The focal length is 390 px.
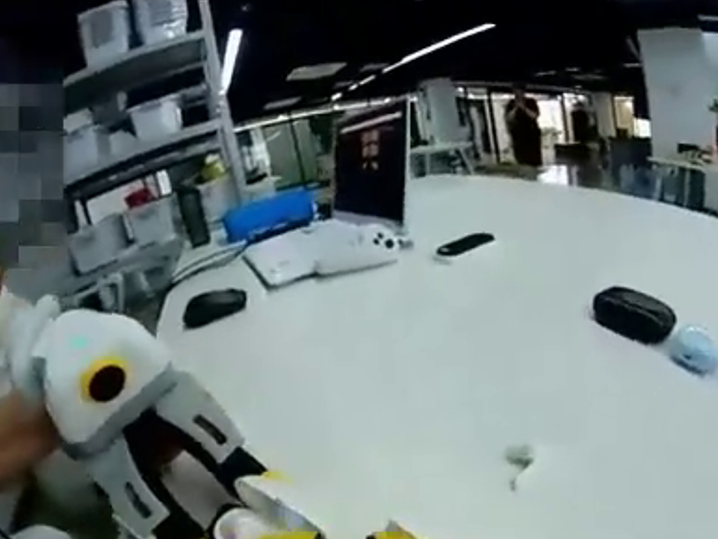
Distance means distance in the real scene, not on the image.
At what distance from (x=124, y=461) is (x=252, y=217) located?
0.982 m

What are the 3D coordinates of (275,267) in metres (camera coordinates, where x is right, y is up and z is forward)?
(-0.141, 0.005, 0.655)

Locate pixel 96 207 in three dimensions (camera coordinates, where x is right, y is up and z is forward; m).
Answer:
(-2.492, 0.716, 3.169)

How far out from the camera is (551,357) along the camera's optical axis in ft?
0.992

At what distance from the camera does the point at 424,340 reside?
1.213 ft

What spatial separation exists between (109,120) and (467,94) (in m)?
5.104

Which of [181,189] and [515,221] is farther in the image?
[181,189]

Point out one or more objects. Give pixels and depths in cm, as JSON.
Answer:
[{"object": "black mouse", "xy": [213, 306], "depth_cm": 52.6}, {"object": "black case", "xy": [633, 314], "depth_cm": 30.2}, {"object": "white keyboard", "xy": [319, 252], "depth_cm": 62.6}, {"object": "screen", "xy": [370, 165], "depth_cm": 75.8}, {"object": "small white earbud", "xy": [519, 459], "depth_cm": 20.8}, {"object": "white table", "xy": [664, 510], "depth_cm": 13.9}]

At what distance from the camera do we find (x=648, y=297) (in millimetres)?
316

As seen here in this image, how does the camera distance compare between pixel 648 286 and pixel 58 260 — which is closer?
pixel 648 286

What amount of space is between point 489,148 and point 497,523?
6385 mm

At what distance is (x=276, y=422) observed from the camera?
0.950ft

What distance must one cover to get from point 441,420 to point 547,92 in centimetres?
687.6

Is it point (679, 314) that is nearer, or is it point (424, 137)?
point (679, 314)

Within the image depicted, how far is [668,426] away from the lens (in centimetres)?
19.5

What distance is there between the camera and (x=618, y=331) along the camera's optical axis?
31.6 centimetres

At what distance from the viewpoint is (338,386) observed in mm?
322

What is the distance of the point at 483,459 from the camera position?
21.5 cm
